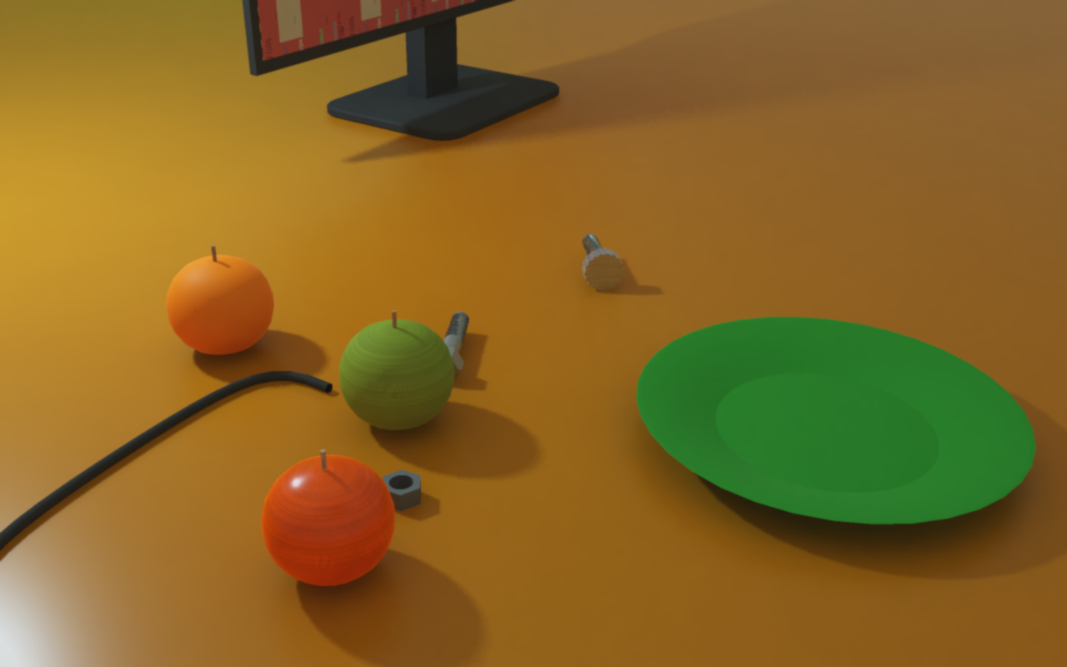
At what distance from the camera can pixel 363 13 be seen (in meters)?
1.036

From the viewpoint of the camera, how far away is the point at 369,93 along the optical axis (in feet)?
3.879

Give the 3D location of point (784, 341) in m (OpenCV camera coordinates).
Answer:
(0.158, 0.005, 0.697)

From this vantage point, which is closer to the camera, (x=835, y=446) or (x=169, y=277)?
(x=835, y=446)

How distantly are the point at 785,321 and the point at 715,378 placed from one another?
0.077m

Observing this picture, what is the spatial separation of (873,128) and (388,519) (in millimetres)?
808

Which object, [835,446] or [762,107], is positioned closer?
[835,446]

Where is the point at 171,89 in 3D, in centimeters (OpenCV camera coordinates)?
(-39.9, -26.9, 122.2)

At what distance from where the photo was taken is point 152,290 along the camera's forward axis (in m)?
0.778

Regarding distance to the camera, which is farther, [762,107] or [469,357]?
[762,107]

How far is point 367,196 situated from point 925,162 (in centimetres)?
52.0

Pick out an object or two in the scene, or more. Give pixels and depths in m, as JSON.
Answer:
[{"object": "plate", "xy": [835, 420], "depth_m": 0.632}, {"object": "bolt", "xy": [601, 264], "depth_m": 0.778}]

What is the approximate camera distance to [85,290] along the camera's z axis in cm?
77.7

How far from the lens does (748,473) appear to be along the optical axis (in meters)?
0.576

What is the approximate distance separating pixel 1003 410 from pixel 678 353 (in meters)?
0.185

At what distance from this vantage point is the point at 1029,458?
0.574m

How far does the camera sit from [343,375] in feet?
1.984

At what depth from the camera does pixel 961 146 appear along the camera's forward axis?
108.5 centimetres
